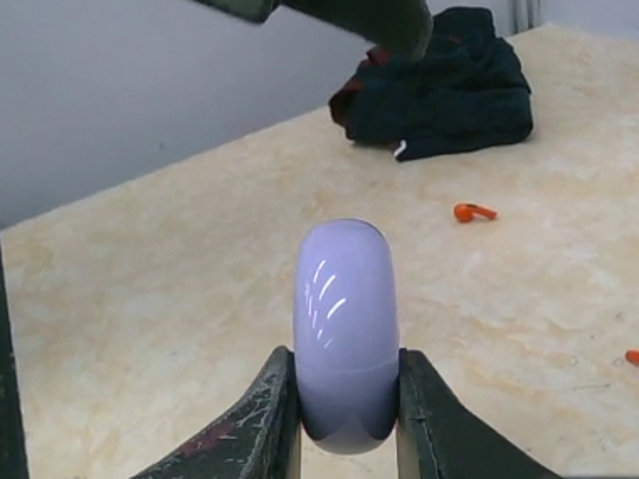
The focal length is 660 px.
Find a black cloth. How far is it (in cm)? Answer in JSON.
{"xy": [436, 84], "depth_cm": 62.0}
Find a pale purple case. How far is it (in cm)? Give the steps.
Pixel: (345, 335)
Edges: (346, 219), (346, 454)
Size in the image = 454 - 219 = 235 px
Real size ~ 4.6 cm
Distance from the camera = focal length * real size / size in the image = 660 * 4.6 / 235 = 12.9 cm
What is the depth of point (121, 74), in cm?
70.7
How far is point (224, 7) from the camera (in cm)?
12.5
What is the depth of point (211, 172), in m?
0.668
